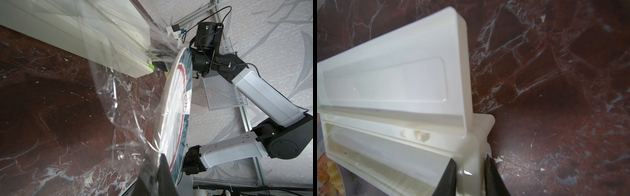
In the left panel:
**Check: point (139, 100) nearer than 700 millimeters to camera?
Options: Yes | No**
Yes

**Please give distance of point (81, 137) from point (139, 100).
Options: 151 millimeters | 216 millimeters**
216 millimeters

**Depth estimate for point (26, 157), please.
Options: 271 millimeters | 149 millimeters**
149 millimeters

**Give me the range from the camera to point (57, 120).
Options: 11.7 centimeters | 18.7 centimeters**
18.7 centimeters

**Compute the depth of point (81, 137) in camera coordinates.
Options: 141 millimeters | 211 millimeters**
211 millimeters

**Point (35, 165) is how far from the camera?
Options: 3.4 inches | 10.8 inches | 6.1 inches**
6.1 inches

